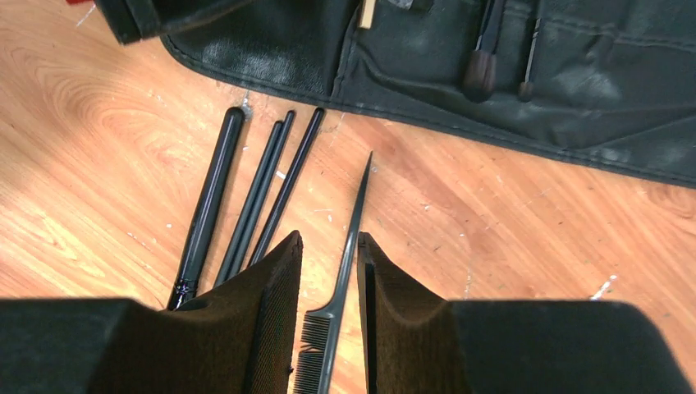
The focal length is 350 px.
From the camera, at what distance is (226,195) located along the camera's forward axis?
0.697ft

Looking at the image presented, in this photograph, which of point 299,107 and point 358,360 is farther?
point 358,360

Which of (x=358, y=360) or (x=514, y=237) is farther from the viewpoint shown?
(x=358, y=360)

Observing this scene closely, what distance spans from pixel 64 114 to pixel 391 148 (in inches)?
7.40

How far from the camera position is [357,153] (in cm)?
20.5

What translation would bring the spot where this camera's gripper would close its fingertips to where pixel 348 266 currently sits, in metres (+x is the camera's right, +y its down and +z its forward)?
(0.008, 0.026, 0.075)

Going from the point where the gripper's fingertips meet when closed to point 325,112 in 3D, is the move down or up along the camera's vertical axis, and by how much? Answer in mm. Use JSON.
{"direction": "up", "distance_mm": 66}

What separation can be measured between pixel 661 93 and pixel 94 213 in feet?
1.079

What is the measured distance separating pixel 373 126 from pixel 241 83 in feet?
0.245

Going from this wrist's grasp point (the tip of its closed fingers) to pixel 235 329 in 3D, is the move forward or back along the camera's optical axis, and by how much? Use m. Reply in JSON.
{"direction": "back", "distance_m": 0.094}

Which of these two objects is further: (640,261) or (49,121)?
(640,261)

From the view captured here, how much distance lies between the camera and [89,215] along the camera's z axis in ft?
0.707

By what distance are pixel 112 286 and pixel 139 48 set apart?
150mm

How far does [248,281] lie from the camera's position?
0.090 meters

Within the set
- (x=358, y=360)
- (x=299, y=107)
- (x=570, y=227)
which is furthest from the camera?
(x=358, y=360)

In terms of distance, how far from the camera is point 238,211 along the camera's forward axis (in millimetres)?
215

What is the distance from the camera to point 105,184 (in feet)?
0.690

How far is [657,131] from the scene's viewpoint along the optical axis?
0.191 metres

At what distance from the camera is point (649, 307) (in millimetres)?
234

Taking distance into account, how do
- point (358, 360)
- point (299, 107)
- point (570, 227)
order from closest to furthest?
point (299, 107) → point (570, 227) → point (358, 360)

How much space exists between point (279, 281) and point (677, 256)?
0.266 m

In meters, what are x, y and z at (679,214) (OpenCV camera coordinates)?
(0.207, 0.012, 0.216)

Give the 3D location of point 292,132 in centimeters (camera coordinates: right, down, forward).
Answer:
(-3.0, -3.6, 20.2)

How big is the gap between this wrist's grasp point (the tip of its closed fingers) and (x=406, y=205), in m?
0.079

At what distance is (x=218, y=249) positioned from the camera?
0.727 feet

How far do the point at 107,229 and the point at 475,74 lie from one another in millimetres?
233

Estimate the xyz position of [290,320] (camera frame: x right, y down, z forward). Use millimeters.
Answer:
(-17, 40, 113)
